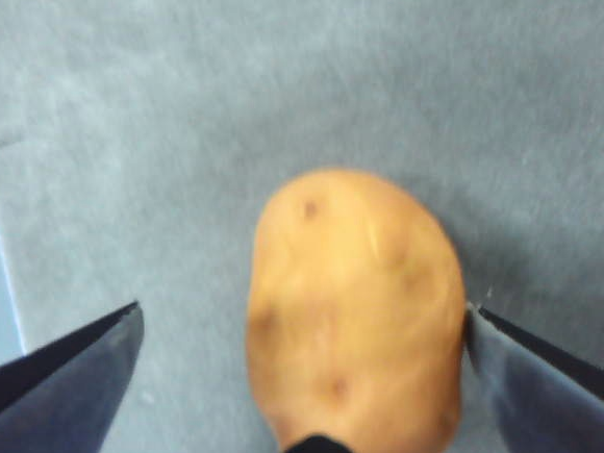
Going by depth from the camera, is pixel (69,57) the nearer one relative to pixel (254,371)? (yes/no) Answer: no
Going by depth from the camera, is pixel (586,80) the nearer one relative to pixel (104,341)? (yes/no) Answer: no
Going by depth from the camera, is pixel (374,262) the nearer one relative to pixel (235,355)? (yes/no) Answer: yes
Give me the depth of pixel (150,356). [millimeters] Answer: 169
Measure how far pixel (235,355) and pixel (374,262) are from each other. [millimeters] Answer: 78
